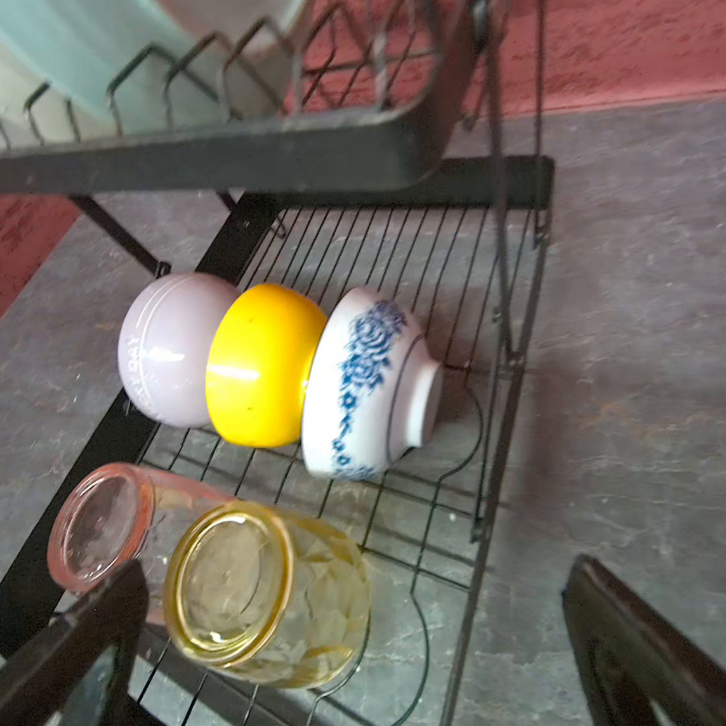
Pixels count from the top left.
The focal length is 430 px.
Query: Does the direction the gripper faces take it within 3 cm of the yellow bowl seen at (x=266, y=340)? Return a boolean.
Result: False
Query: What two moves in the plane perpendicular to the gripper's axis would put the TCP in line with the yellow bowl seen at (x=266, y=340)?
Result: It's 4.8 cm left and 2.9 cm down in the gripper's frame.
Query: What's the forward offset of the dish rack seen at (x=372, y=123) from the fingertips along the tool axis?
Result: 4.0 cm along the approach axis.
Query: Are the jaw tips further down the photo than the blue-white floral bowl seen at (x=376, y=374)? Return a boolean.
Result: True.
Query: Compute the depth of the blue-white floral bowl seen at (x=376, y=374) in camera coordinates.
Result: It's about 22.2 cm away.
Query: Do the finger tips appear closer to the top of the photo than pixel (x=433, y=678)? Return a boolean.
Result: True.
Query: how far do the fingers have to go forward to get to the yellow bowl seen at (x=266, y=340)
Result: Looks like 17.2 cm.
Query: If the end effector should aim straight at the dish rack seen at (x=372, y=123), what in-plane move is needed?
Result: Approximately 0.6 cm right and 8.5 cm up.
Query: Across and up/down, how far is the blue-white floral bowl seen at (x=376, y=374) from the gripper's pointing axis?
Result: You'd move 1.6 cm right and 2.7 cm down.
